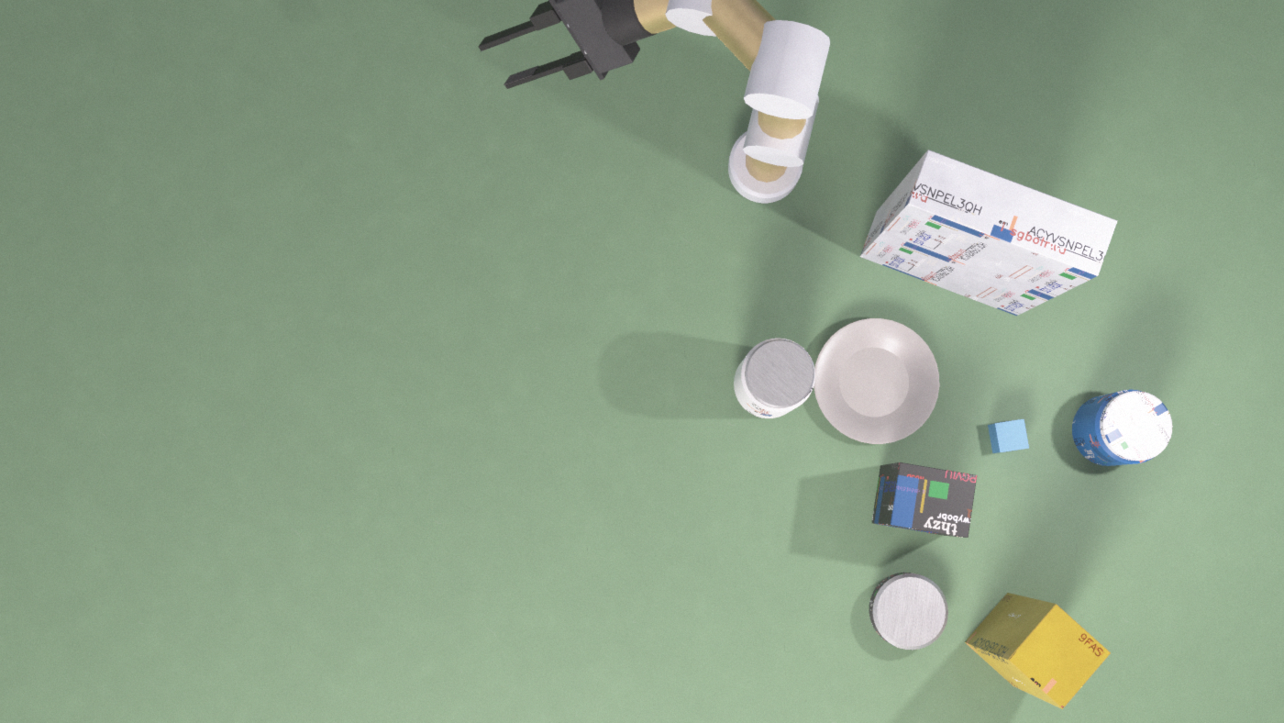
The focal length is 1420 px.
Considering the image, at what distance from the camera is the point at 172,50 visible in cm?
169.2

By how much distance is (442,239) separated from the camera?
1.67m

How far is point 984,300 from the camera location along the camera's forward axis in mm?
1652

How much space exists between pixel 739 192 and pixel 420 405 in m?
0.45

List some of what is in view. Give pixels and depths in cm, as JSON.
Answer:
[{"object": "plate", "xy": [876, 381], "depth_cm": 165.5}, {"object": "can", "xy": [908, 610], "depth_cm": 159.8}]

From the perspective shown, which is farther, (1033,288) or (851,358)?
(851,358)

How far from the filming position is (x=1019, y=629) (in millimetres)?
1486

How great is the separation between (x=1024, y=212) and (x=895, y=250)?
0.22 meters

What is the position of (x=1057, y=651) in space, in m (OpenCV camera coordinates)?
(0.421, 0.294, 1.442)

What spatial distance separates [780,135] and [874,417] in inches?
15.08

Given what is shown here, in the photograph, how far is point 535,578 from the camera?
1.63 metres

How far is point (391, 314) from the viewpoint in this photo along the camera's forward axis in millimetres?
1662

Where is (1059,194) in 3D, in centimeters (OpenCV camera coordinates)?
(49.4, -19.7, 168.3)

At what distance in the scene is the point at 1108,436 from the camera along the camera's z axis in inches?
60.86

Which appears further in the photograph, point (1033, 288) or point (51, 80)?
point (51, 80)

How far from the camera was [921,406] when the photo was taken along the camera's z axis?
1641 millimetres

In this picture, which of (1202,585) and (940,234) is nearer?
(940,234)

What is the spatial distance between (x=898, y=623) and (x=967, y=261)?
0.41 m
